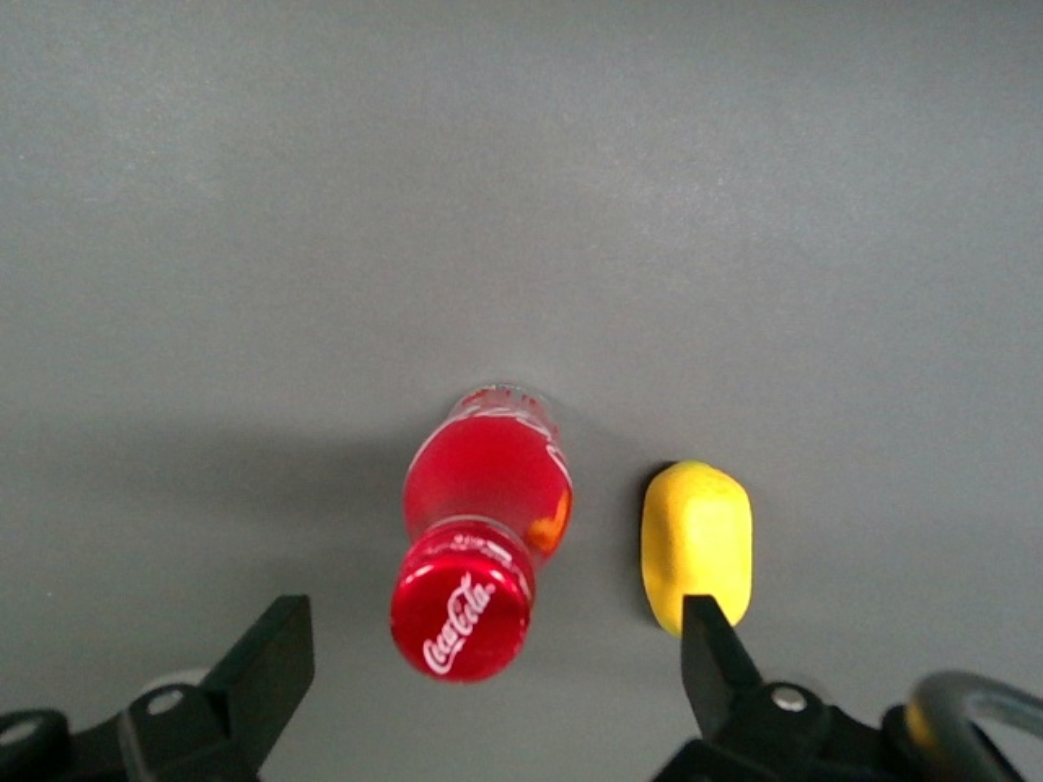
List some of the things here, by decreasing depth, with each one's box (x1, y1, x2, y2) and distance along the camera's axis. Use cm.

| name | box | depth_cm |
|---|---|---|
| yellow plastic object | [640, 461, 753, 637] | 26.1 |
| red coca-cola bottle | [391, 384, 572, 681] | 15.5 |

